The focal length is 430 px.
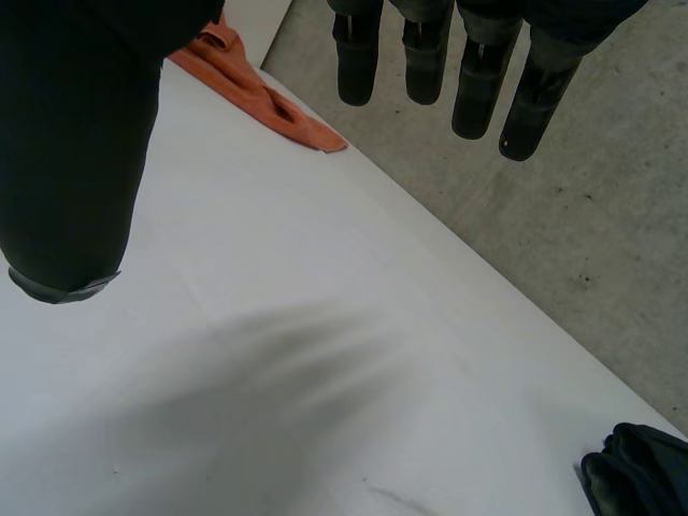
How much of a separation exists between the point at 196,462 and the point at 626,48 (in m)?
0.69

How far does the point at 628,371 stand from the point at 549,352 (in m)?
0.17

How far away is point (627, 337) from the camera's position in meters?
0.58

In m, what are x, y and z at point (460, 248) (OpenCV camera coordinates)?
(0.186, -0.009, 0.654)

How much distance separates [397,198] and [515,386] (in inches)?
14.59

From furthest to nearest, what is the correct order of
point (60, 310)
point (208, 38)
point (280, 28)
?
1. point (280, 28)
2. point (208, 38)
3. point (60, 310)

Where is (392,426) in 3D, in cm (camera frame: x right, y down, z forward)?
(3.1, 10.3, 25.3)

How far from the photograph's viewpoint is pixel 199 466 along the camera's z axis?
171mm

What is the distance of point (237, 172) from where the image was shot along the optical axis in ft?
1.35

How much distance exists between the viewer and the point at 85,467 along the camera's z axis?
148 millimetres

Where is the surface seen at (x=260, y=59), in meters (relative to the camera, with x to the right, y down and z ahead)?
(-0.176, -0.431, 0.932)

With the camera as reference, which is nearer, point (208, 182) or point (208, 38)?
point (208, 182)

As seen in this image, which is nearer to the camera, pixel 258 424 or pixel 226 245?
pixel 258 424

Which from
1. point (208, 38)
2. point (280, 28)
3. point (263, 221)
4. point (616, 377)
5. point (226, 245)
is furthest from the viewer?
point (280, 28)

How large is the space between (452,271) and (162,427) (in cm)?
42.7

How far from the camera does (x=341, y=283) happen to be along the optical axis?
0.35 m

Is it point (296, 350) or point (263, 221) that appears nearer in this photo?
point (296, 350)

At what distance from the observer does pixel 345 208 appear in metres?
0.50

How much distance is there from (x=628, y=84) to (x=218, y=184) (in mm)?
557

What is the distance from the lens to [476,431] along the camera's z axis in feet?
0.96

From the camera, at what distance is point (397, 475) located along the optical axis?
224 mm

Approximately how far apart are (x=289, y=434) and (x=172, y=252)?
134 millimetres

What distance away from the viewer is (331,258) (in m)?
0.38
